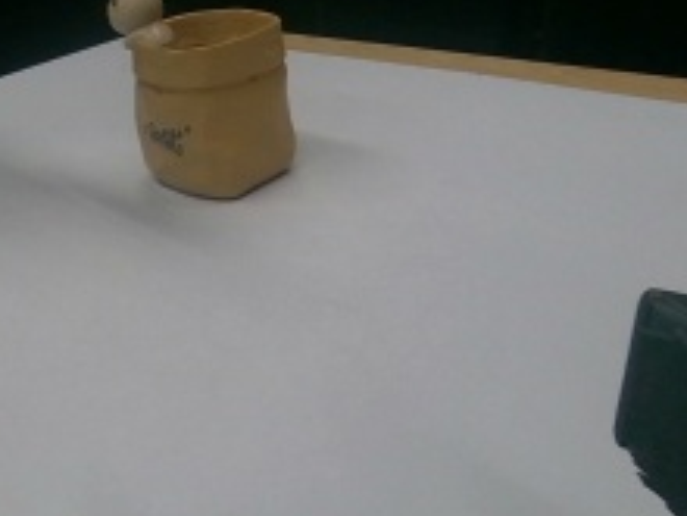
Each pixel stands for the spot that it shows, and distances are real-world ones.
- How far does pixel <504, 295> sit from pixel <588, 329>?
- 3.1 centimetres
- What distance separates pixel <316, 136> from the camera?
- 40.5 centimetres
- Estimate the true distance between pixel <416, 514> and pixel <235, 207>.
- 19.2 centimetres
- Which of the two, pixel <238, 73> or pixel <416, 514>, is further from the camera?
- Pixel <238, 73>
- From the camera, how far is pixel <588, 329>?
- 23.9 centimetres
